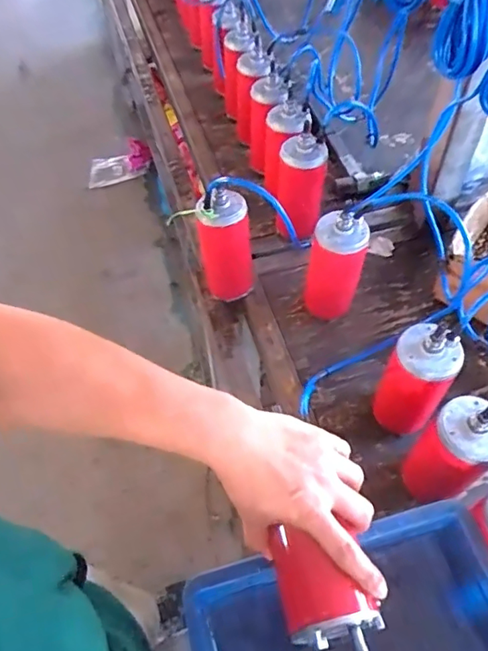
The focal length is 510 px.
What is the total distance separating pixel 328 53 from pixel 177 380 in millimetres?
856

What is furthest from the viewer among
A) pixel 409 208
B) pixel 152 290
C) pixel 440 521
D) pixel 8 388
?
pixel 152 290

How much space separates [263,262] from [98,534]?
3.052ft

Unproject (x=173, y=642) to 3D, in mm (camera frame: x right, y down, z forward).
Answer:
(-166, 752, 1219)

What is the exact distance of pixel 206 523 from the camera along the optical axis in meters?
1.402

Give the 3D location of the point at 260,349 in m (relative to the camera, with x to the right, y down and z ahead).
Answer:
(0.026, 0.038, 0.817)

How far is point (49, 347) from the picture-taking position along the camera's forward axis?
389 mm

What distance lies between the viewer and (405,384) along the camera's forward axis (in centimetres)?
62.1

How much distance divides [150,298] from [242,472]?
58.97 inches

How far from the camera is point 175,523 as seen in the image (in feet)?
4.606

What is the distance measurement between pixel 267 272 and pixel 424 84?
672mm

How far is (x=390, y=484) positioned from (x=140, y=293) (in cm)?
135.1

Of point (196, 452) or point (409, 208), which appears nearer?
point (196, 452)

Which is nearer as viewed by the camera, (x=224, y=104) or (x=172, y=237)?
(x=224, y=104)

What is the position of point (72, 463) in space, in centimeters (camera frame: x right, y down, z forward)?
(-48.2, 38.7, 144.4)

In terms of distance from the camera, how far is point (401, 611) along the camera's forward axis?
21.07 inches

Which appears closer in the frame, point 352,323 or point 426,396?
point 426,396

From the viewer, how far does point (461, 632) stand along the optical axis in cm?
51.0

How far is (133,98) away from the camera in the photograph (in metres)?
2.143

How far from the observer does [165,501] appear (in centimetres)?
143.5

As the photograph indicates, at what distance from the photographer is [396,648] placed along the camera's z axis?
0.530 m

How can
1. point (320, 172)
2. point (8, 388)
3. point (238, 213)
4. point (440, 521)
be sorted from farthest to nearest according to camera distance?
point (320, 172) → point (238, 213) → point (440, 521) → point (8, 388)

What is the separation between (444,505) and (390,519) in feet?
0.185
